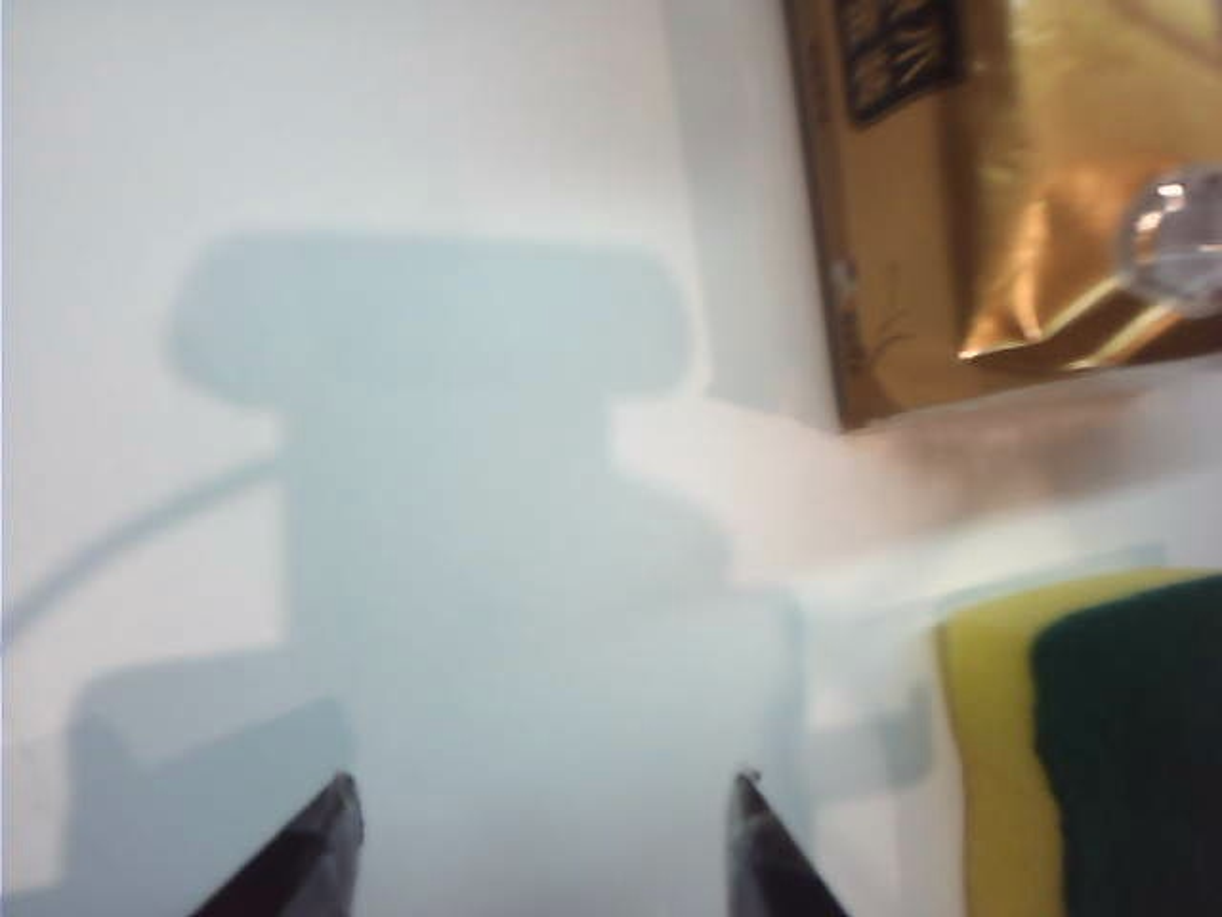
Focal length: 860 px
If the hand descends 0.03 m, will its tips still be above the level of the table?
yes
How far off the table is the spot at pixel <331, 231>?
0.000 m
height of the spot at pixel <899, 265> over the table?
0.024 m
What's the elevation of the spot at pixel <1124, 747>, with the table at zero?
0.028 m
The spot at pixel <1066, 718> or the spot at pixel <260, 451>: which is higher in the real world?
the spot at pixel <1066, 718>
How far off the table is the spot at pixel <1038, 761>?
0.024 m
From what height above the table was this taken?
0.147 m
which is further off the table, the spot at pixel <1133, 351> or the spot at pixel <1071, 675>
the spot at pixel <1133, 351>
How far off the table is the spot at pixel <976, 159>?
0.042 m
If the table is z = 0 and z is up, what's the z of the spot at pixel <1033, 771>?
0.022 m
